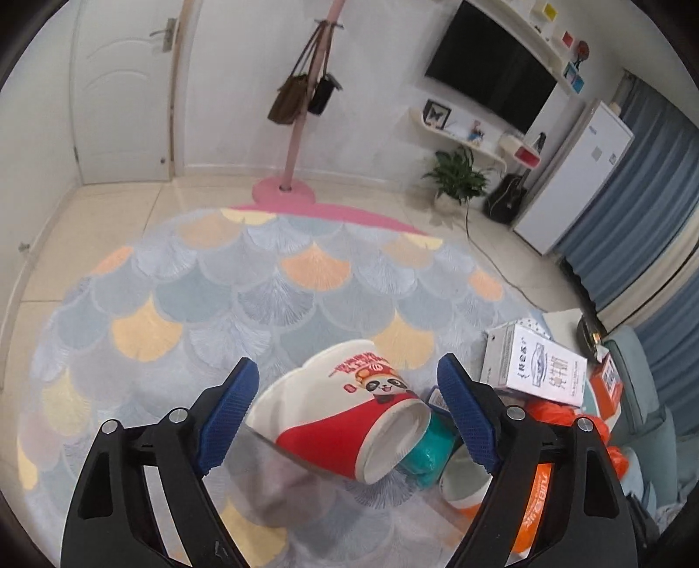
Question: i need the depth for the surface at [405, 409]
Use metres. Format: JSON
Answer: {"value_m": 0.106}

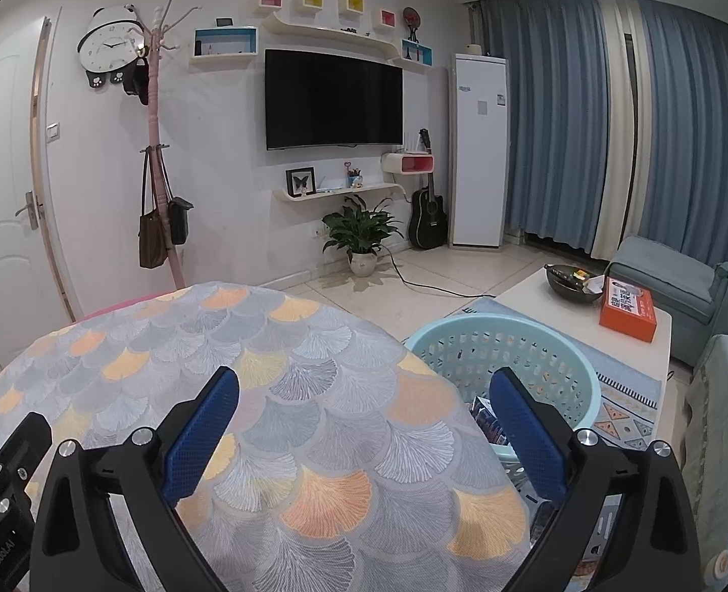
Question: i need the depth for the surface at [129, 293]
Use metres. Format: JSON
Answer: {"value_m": 1.371}

